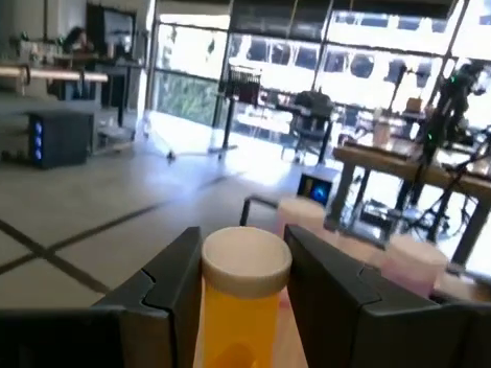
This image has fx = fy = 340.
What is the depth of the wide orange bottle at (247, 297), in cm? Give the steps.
Real span ≈ 2.0 cm
Endpoints: (205, 297), (278, 297)
Span in the image = 278 - 205 = 73 px
Distance = focal length * real span / span in the image = 340 * 2.0 / 73 = 9.3 cm
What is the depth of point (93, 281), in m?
1.658
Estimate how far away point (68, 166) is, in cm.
309.8
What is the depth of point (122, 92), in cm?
397.8
